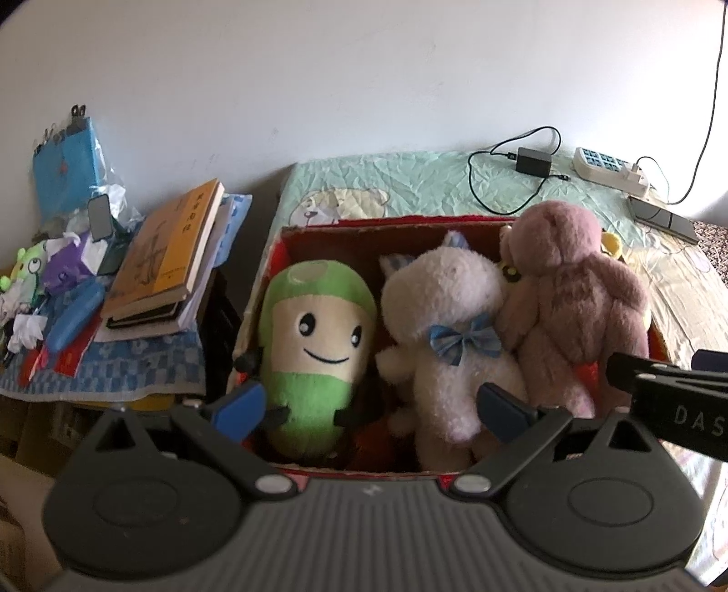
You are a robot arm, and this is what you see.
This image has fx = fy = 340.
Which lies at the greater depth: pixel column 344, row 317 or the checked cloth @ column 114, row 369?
The checked cloth @ column 114, row 369.
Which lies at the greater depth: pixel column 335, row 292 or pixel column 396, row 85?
Pixel column 396, row 85.
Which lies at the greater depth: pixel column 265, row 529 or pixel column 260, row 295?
Pixel column 260, row 295.
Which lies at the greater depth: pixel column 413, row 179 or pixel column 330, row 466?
Pixel column 413, row 179.
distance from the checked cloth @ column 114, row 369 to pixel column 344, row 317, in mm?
Around 377 mm.
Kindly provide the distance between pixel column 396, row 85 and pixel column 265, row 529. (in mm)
Around 633 mm.
